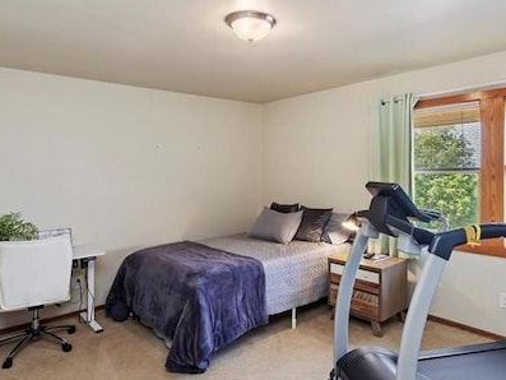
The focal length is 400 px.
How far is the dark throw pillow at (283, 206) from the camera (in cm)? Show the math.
Edge pixels: (269, 207), (301, 209)
Actual size: about 37.4 cm
Size in the image = sqrt((301 - 269)^2 + (209 - 207)^2) = 32 px
Depth = focal length * actual size / size in the image = 400 * 37.4 / 32 = 467.5 cm
